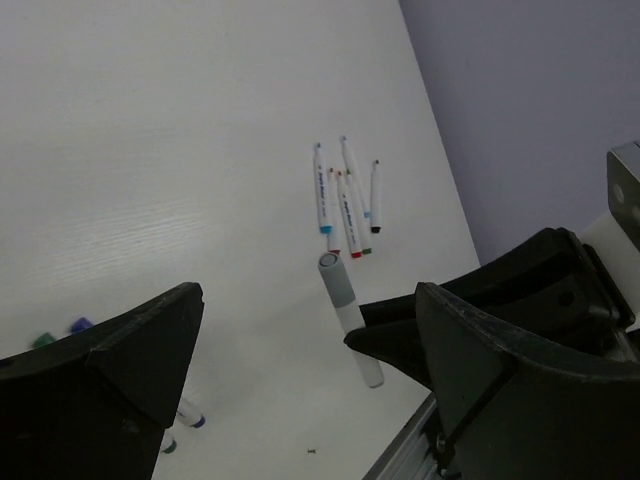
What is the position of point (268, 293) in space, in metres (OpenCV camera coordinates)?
(-0.053, 0.047, 0.384)

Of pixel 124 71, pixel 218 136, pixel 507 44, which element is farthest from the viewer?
pixel 507 44

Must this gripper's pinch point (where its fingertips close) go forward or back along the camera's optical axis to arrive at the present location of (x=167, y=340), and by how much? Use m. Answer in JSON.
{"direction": "back", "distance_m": 0.033}

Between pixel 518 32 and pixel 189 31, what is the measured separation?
0.571 m

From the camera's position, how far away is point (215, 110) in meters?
0.380

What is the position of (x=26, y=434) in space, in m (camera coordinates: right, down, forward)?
(-0.047, 0.030, 0.062)

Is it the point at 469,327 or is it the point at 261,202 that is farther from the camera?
the point at 261,202

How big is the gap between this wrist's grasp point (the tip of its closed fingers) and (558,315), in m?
0.116

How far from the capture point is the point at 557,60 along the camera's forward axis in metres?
0.642

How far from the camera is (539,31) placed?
64.6 centimetres

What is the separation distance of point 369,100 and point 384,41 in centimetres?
15.1

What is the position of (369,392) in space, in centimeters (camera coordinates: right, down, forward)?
(5.5, 17.5, 46.4)

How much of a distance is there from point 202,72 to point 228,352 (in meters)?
0.265

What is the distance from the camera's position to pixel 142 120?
323 mm

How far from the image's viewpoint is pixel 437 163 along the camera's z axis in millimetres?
716

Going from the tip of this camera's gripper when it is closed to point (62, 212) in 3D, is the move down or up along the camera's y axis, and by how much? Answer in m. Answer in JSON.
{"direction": "up", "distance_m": 0.039}

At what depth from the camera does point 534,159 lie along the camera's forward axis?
70.2 cm

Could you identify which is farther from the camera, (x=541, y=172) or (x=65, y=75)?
(x=541, y=172)

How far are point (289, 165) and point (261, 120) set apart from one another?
0.056m

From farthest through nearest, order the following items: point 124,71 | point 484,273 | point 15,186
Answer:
point 124,71, point 15,186, point 484,273

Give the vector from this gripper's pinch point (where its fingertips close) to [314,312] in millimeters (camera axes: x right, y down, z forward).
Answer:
(-3, 56, 274)

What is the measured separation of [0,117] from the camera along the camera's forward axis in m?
0.254

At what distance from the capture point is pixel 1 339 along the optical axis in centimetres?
23.3

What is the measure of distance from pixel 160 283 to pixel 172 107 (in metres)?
0.158

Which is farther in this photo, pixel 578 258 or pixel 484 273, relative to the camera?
pixel 484 273

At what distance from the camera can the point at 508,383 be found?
7.6 cm

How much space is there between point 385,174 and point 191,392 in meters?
0.401
